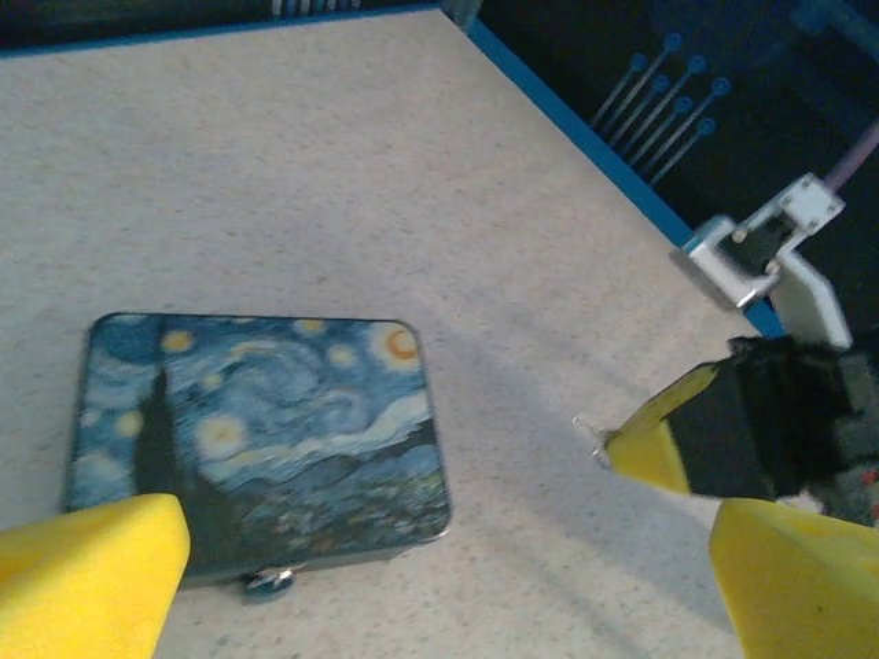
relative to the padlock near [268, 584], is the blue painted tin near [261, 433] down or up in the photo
Up.

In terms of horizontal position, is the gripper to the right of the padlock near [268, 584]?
Yes.

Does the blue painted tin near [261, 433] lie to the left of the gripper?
Yes.

